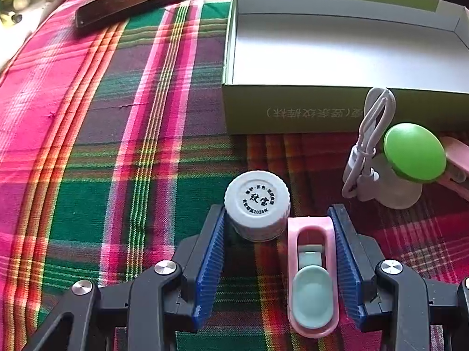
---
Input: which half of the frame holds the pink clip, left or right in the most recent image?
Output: Right
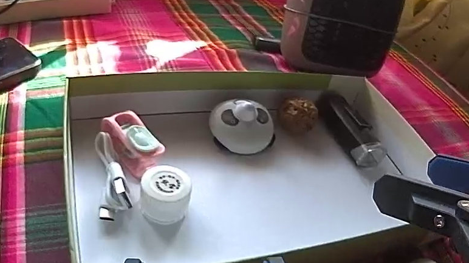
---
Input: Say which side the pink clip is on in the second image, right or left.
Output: Left
